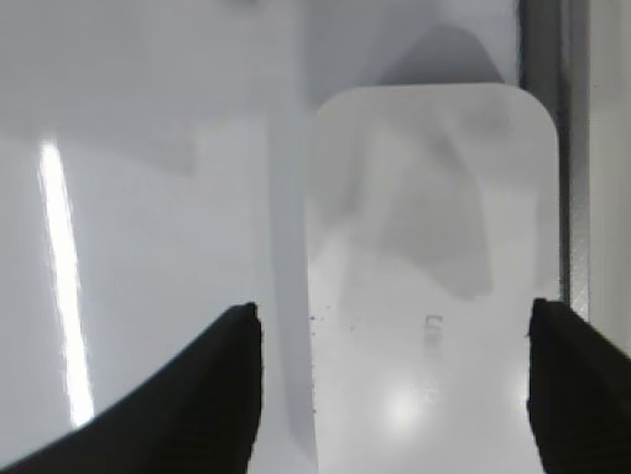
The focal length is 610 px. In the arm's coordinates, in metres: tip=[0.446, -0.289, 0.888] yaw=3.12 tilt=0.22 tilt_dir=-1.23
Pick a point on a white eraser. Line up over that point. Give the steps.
White eraser: at (432, 298)
Going straight down, the gripper lands at: (399, 296)
Error right in the picture ≈ 0.008 m
Error up in the picture ≈ -0.001 m
Picture right, in the arm's axes = (cos(yaw), sin(yaw)) = (cos(3.12), sin(3.12)) = (-1.000, 0.022)
Picture up, in the arm's axes = (-sin(yaw), cos(yaw)) = (-0.022, -1.000)
Move = error right * picture right + error up * picture up = 0.008 * (-1.000, 0.022) + (-0.001) * (-0.022, -1.000) = (-0.008, 0.001) m
Goal = tip + move = (0.446, -0.289) + (-0.008, 0.001) = (0.438, -0.288) m
Distance to move = sqrt((-0.008)^2 + 0.001^2) = 0.008 m
Lined up before the move (within 0.02 m)? 0.008 < 0.02, so yes
